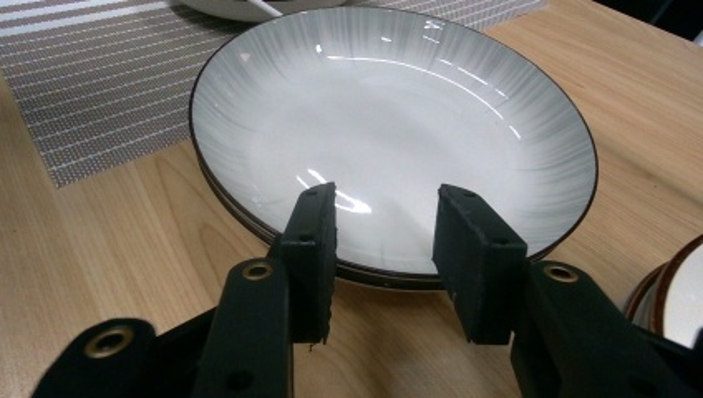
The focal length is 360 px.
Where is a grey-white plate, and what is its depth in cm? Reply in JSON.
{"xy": [390, 125], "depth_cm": 20.0}
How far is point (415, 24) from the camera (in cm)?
22.0
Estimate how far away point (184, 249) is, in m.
0.150
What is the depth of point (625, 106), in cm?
26.2
